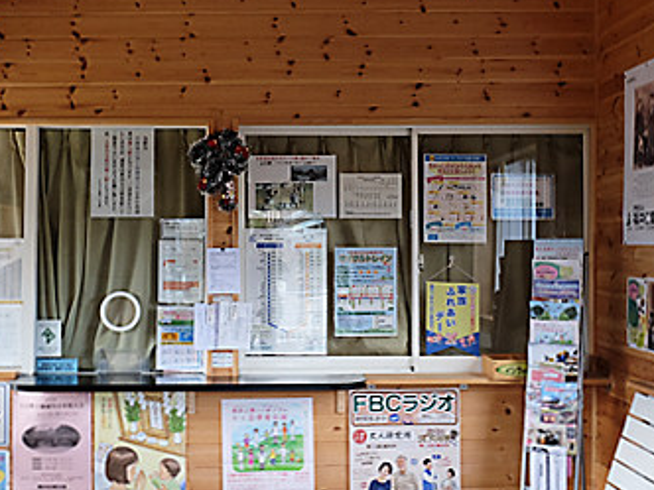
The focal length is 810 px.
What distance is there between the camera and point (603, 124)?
13.4ft

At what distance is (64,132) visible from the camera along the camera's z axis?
4.01 metres

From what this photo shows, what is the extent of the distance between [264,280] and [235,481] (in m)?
0.98

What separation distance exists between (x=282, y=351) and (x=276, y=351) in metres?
0.03

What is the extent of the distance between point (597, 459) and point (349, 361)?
4.24 ft

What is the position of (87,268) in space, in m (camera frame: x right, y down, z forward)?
(-1.20, 0.12, 4.01)

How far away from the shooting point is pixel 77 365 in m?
3.99

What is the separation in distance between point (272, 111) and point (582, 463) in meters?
2.27

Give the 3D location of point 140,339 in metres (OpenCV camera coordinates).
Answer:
(-0.93, 0.47, 4.02)

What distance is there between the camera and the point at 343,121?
4042 millimetres

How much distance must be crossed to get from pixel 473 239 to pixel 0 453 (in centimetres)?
256

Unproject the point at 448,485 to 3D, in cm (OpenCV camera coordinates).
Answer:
(59, 117, 405)

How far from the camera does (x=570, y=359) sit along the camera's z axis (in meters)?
3.88

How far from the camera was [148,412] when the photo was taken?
3950 mm

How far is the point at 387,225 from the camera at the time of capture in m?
4.10

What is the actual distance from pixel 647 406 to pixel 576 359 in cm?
44

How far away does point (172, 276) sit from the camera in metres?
4.02

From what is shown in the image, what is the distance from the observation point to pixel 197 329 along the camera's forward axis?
158 inches
